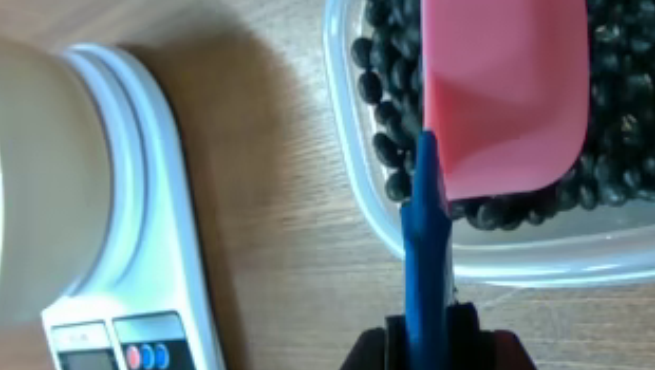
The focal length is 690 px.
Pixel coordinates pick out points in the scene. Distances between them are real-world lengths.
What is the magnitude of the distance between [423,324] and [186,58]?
331mm

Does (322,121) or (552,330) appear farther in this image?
(322,121)

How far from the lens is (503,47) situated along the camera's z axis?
0.416 feet

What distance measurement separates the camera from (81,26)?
46.0 centimetres

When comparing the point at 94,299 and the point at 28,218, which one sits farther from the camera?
the point at 94,299

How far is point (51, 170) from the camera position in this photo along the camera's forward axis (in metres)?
0.339

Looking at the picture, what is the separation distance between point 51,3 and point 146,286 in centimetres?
21.4

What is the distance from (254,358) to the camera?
380 millimetres

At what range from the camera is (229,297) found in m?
0.388

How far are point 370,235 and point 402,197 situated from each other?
0.105 m

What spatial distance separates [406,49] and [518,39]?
0.078 m

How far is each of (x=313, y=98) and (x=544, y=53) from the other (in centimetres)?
20.7

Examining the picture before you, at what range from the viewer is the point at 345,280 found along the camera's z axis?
0.328 m

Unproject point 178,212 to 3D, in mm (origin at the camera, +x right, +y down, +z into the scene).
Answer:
(-75, 13, 380)

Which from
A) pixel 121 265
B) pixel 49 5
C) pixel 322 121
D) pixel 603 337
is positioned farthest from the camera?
pixel 49 5

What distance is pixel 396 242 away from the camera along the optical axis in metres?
0.208

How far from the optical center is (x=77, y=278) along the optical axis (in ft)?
1.238

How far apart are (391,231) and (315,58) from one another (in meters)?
0.139

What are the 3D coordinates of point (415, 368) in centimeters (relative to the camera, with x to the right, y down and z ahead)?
(1.0, 2.1, 8.1)

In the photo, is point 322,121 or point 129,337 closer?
point 322,121

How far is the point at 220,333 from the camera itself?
39.5 centimetres

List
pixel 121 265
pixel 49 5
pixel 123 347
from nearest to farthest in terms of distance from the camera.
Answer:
pixel 121 265
pixel 123 347
pixel 49 5

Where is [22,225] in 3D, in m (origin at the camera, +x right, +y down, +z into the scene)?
(-0.130, 0.016, 0.327)
